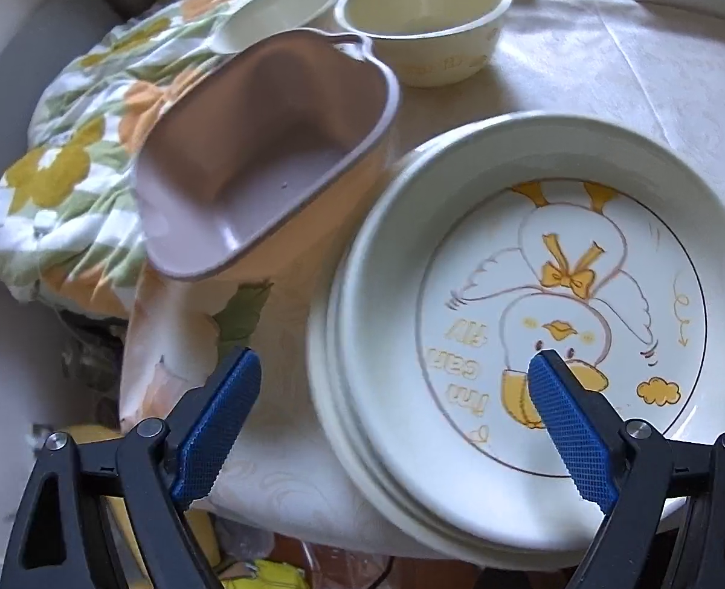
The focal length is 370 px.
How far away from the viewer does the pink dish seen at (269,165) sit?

~23.1cm

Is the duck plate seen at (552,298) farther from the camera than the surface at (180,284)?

No

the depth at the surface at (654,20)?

~17.7cm

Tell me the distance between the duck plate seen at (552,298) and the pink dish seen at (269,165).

~18.9cm

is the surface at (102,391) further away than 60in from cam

No

